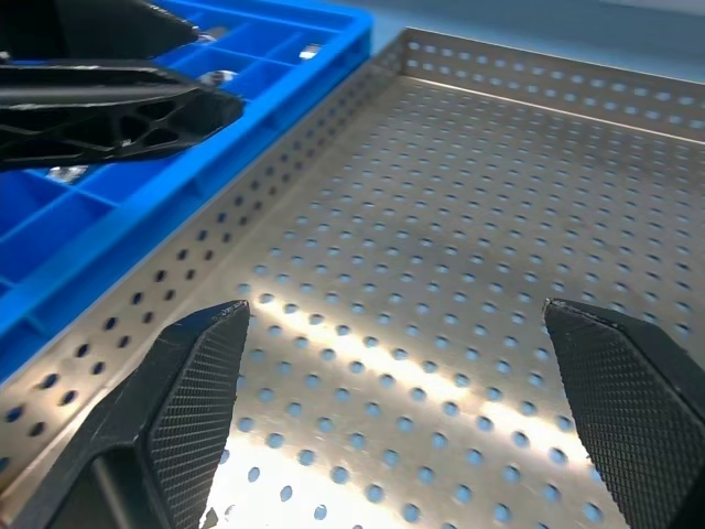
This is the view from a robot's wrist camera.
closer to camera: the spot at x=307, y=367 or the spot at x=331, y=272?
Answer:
the spot at x=307, y=367
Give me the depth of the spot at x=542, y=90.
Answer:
I'd estimate 14.6 inches.
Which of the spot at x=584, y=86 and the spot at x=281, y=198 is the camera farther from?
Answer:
Farther: the spot at x=584, y=86
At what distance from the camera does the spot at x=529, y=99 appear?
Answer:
Roughly 14.9 inches.
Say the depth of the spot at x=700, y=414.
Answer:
Maybe 2.3 inches.
